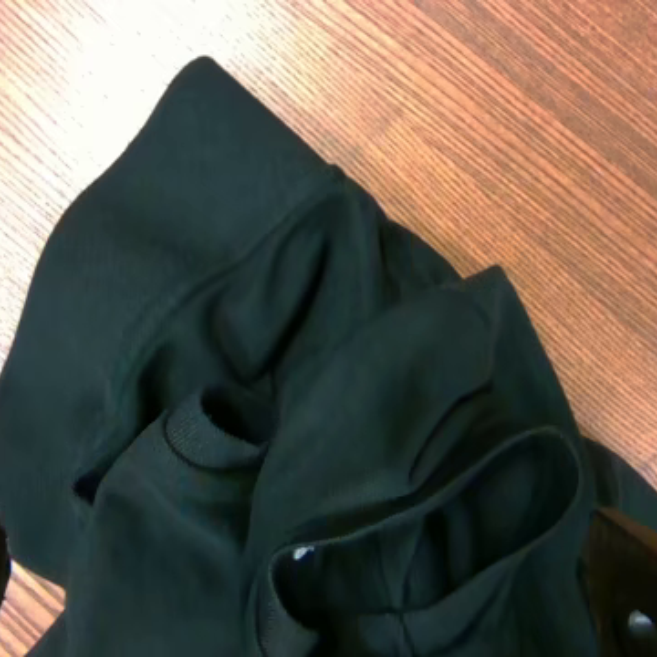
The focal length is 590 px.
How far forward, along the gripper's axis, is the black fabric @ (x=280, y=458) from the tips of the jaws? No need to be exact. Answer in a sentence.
The forward distance from the fingertips along the gripper's pointing direction to the black fabric is 3 inches.
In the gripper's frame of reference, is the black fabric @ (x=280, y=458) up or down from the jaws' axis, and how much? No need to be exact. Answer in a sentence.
The up/down move of the end effector in its own frame that lines it up with the black fabric @ (x=280, y=458) is 2 inches down.
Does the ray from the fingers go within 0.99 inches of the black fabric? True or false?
False.
